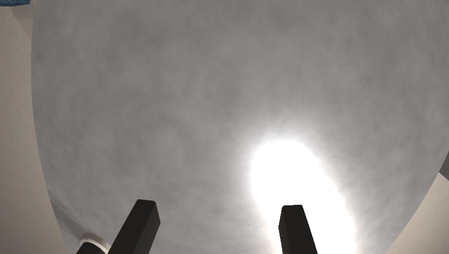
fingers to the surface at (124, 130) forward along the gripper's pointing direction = 19 cm
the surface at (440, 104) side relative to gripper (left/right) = right
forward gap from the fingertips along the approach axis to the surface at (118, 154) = 19 cm
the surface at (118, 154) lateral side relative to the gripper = left
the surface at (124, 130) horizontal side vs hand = left
